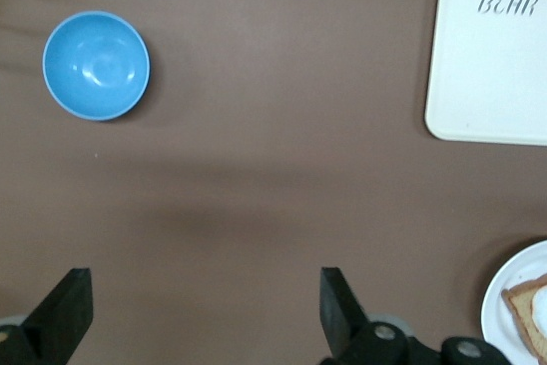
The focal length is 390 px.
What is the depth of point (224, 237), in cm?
56.2
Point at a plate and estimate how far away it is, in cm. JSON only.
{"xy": [529, 264], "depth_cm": 55.3}
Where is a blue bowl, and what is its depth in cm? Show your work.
Pixel: (96, 55)
Edges: (96, 11), (96, 119)
Span in the image = 119 − 11 = 108 px
True span ≈ 13.5 cm
Distance from the camera = focal length × true span ÷ span in the image = 390 × 13.5 ÷ 108 = 48.8 cm
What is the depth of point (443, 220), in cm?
56.3
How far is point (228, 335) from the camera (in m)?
0.577
